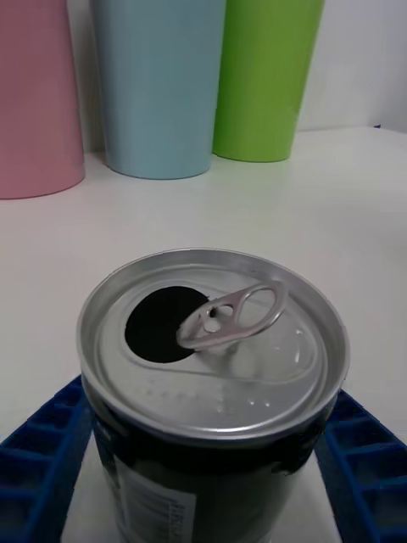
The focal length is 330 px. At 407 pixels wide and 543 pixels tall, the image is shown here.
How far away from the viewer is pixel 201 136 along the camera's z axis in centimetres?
42.1

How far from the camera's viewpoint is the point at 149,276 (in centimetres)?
8.1

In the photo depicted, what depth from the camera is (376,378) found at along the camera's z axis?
183 millimetres

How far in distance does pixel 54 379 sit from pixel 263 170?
40.8 centimetres

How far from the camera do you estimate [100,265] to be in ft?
0.85

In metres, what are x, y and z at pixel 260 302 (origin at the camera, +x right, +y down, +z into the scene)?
(0.013, 0.007, 0.075)

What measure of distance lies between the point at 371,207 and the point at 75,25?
0.44m

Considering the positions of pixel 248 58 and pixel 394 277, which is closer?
pixel 394 277

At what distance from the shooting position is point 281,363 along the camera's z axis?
0.06 meters

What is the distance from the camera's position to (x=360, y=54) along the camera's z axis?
0.69 metres

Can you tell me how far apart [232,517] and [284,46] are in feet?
1.68

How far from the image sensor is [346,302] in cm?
23.7

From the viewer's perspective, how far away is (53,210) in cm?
33.8

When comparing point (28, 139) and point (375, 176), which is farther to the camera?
point (375, 176)

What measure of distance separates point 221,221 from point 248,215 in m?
0.04

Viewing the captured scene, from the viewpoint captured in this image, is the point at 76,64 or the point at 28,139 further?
the point at 76,64

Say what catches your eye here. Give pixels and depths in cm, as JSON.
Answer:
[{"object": "can", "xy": [211, 374], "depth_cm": 6.0}]

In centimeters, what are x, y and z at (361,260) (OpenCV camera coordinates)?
(13.8, -1.1, 28.7)
